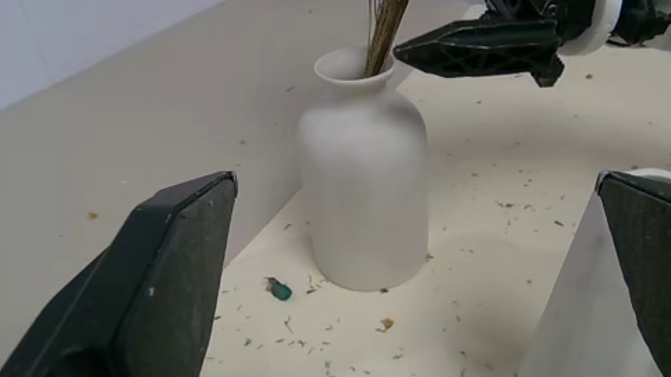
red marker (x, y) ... Not found.
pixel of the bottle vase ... <364, 167>
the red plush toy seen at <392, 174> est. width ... Red plush toy not visible.
